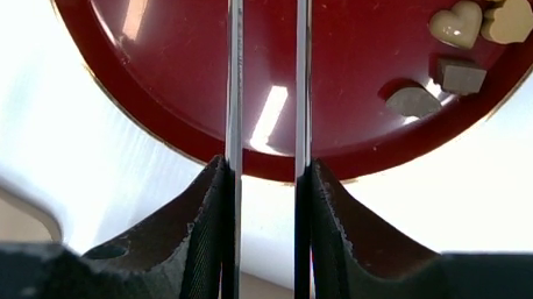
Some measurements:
Would the red plate at pixel (149,37) sit on the left once the photo is rotated through 180 degrees? no
On which side should I place a label so it stays clear of the red plate at pixel (149,37), right or left? right
